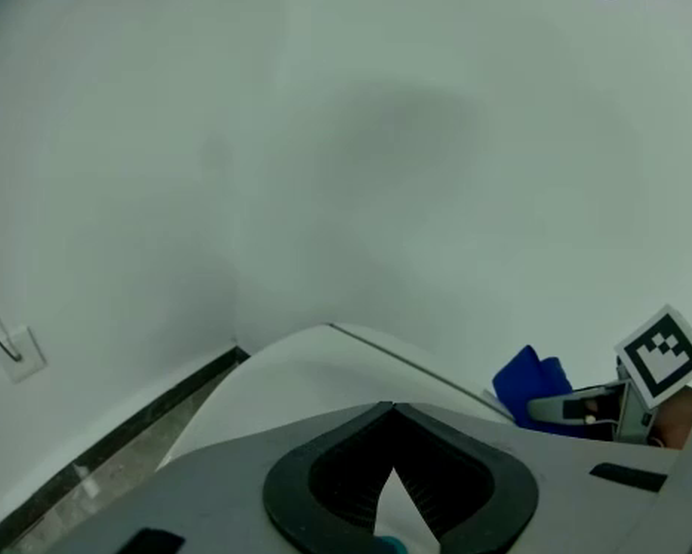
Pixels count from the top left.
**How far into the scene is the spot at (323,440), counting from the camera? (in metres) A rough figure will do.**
about 0.07 metres

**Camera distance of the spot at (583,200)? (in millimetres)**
about 280 millimetres

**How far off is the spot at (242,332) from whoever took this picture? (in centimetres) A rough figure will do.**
about 79 centimetres

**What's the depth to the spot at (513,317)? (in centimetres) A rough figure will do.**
about 40 centimetres

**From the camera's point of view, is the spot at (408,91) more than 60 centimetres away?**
nope

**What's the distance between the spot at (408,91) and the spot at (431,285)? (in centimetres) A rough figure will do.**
about 42 centimetres

